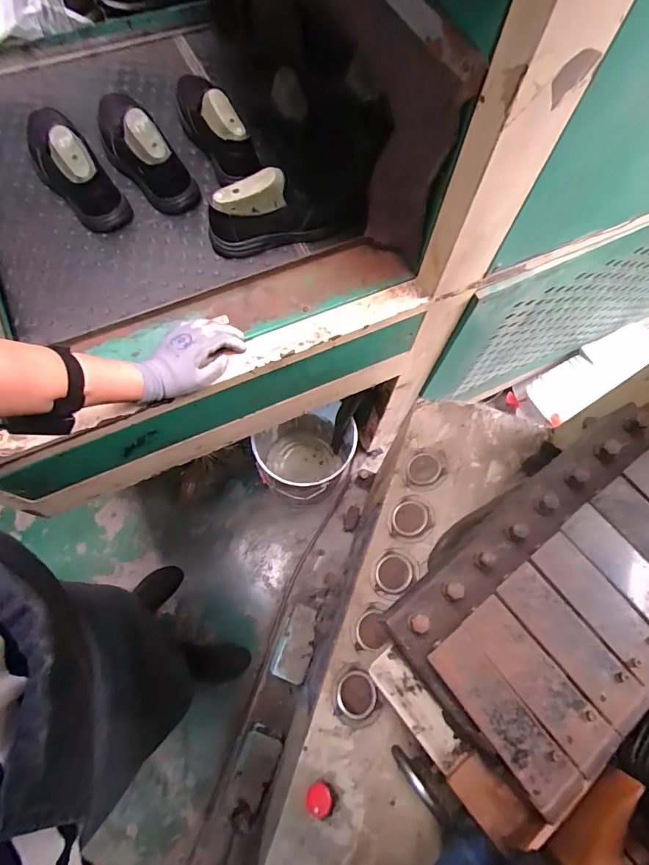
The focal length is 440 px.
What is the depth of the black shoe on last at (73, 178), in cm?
76.6
